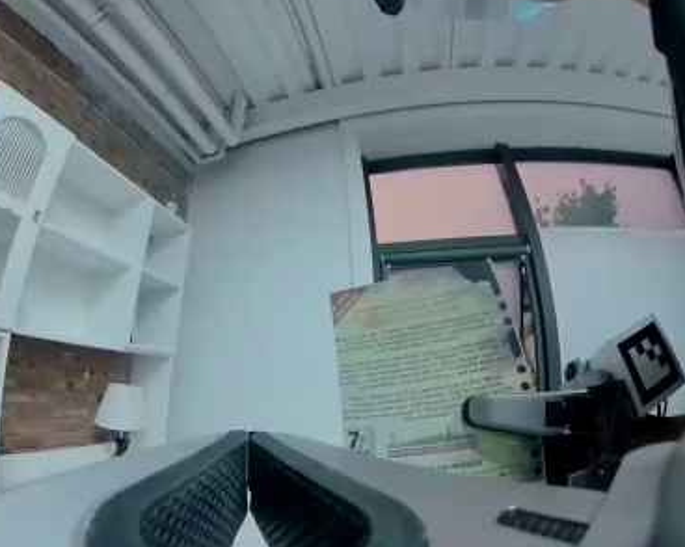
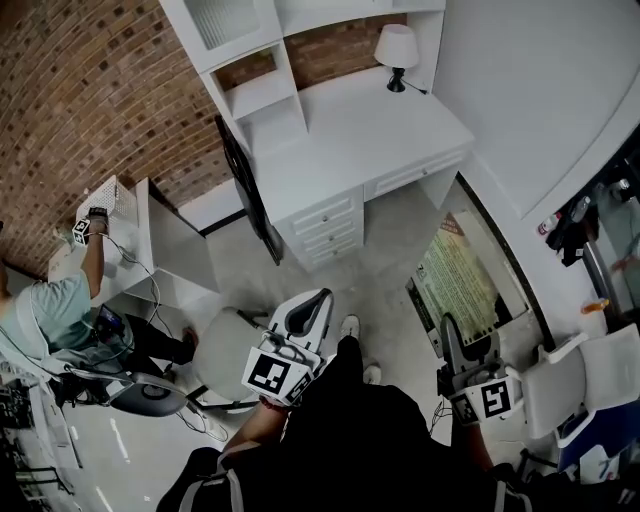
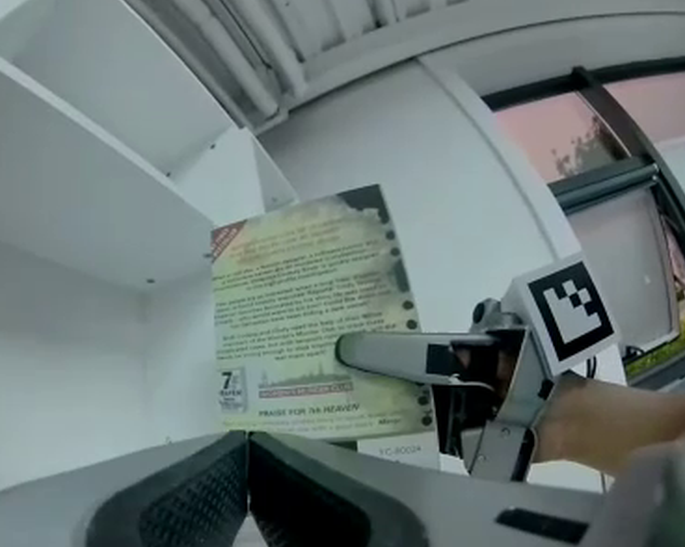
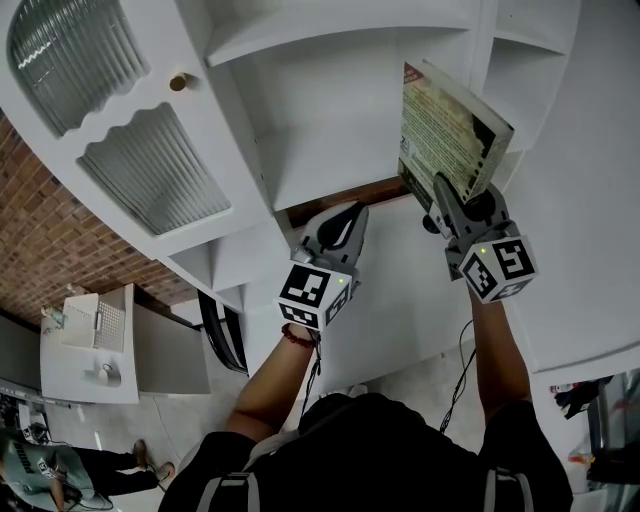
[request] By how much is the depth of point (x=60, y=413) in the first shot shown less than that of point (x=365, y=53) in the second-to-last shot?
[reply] 2 ft.
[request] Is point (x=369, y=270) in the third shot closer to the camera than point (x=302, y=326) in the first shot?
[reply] Yes.
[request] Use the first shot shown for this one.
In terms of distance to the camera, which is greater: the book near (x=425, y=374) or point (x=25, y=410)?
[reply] Point (x=25, y=410).
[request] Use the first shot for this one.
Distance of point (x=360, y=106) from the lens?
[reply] 6 ft.
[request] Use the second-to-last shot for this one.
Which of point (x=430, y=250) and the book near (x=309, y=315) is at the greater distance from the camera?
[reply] Point (x=430, y=250).
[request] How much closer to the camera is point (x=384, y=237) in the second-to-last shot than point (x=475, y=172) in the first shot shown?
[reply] 6 ft.
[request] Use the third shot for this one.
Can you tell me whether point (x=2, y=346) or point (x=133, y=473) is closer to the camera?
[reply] Point (x=133, y=473).
